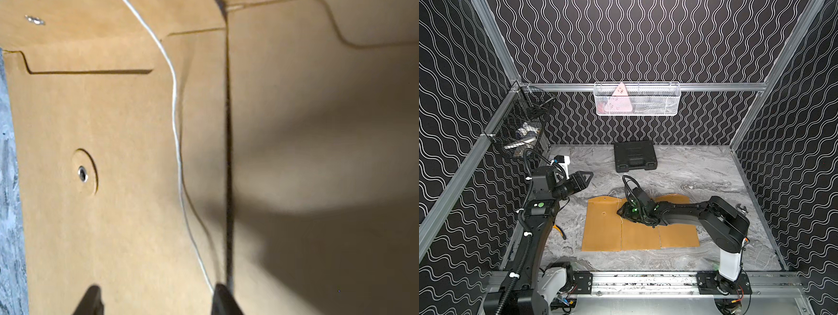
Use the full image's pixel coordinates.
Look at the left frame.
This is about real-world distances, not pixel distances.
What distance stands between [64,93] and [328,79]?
0.436ft

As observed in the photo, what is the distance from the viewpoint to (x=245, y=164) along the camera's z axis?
0.110 metres

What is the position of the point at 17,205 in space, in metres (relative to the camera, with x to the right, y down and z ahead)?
(-0.148, 0.035, 0.232)

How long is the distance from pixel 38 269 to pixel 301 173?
8.09 inches

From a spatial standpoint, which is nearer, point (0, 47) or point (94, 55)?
point (94, 55)

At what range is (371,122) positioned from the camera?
3.39 inches

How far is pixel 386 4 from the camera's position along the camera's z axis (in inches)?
3.07

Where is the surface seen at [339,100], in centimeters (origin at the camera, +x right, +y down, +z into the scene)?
(3.3, -1.4, 8.9)

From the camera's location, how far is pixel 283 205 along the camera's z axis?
105mm

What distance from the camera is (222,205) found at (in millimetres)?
118

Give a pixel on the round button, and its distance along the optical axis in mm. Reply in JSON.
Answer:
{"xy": [83, 173], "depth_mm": 167}

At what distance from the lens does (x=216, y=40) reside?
0.341 ft

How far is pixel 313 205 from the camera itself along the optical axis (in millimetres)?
100

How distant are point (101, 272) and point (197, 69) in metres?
0.119

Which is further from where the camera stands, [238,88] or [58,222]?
[58,222]

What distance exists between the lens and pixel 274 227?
0.358 feet

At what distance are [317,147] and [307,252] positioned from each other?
0.030m

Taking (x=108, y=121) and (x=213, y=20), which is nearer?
(x=213, y=20)
